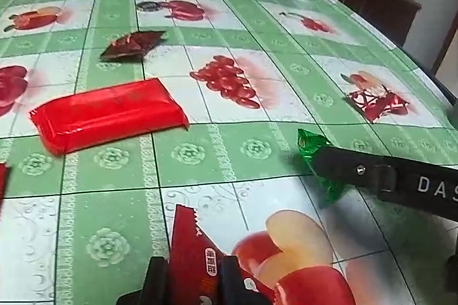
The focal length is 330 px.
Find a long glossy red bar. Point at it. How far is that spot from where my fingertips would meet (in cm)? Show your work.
Where the fingertips would meet: pixel (191, 267), depth ~ 13.1 cm
Long glossy red bar: pixel (106, 112), depth ~ 22.1 cm
Ahead = object depth - fingertip depth = 22.1 - 13.1 = 9.0 cm
Right of the fingertips ~ -5.9 cm
Down from the fingertips ~ -8.2 cm
Straight-line distance = sqrt(ahead**2 + right**2 + down**2) = sqrt(9.0**2 + (-5.9)**2 + (-8.2)**2) = 13.5 cm
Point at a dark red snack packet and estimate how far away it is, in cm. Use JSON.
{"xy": [198, 285], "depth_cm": 10.7}
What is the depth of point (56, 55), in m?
0.303
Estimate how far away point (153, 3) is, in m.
0.427
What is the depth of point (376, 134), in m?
0.274
